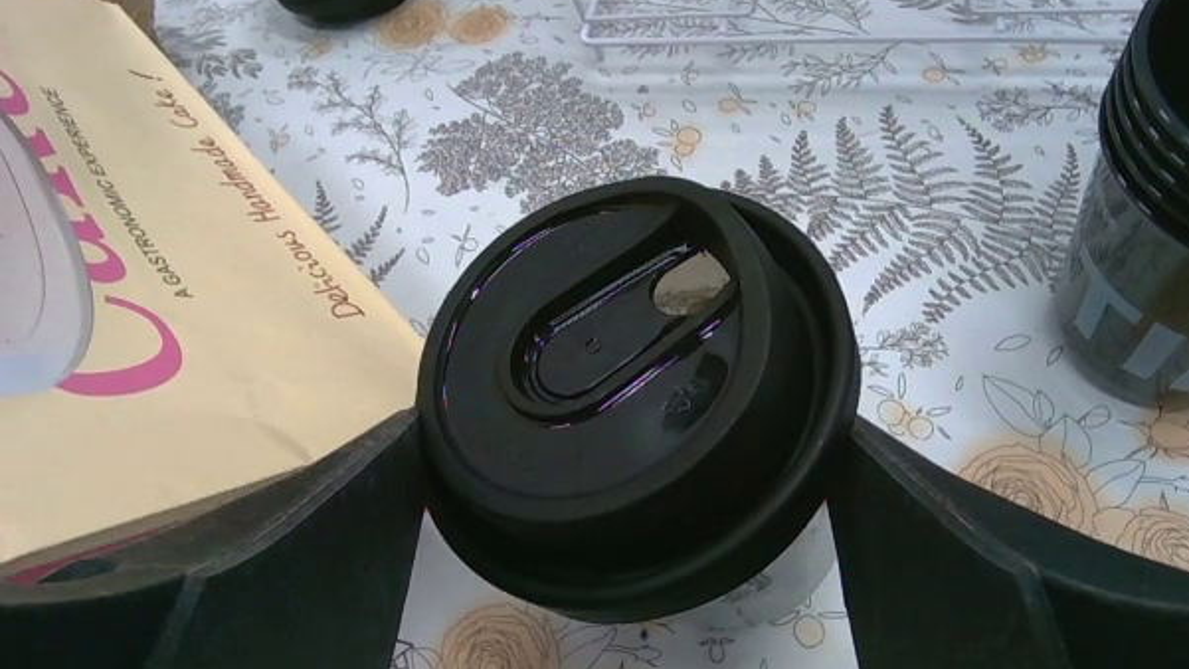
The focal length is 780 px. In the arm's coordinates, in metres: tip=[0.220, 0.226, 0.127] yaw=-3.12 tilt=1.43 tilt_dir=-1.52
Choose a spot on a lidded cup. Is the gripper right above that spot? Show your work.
Lidded cup: pixel (638, 392)
Spot straight below the gripper: (626, 431)
Error right in the picture ≈ 0.006 m
Error up in the picture ≈ -0.003 m
Picture right, in the arm's axes = (cos(yaw), sin(yaw)) = (cos(-3.12), sin(-3.12)) = (-1.000, -0.022)
Picture up, in the arm's axes = (-sin(yaw), cos(yaw)) = (0.022, -1.000)
Move = error right · picture right + error up · picture up = 0.006 · (-1.000, -0.022) + (-0.003) · (0.022, -1.000) = (-0.006, 0.003) m
New position = tip + move = (0.220, 0.226) + (-0.006, 0.003) = (0.214, 0.229) m
Length of the move = √((-0.006)² + 0.003²) = 0.007 m
Lined up (within 0.02 m)? 0.007 < 0.02, so yes
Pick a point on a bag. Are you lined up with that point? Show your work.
Bag: pixel (161, 363)
Spot straight below the gripper: (626, 431)
Error right in the picture ≈ -0.100 m
Error up in the picture ≈ 0.018 m
Picture right, in the arm's axes = (cos(yaw), sin(yaw)) = (cos(-3.12), sin(-3.12)) = (-1.000, -0.022)
Picture up, in the arm's axes = (-sin(yaw), cos(yaw)) = (0.022, -1.000)
Move = error right · picture right + error up · picture up = -0.100 · (-1.000, -0.022) + 0.018 · (0.022, -1.000) = (0.100, -0.016) m
New position = tip + move = (0.220, 0.226) + (0.100, -0.016) = (0.320, 0.210) m
Length of the move = √(0.100² + (-0.016)²) = 0.101 m
Lined up (within 0.02 m)? 0.101 ≥ 0.02, so no
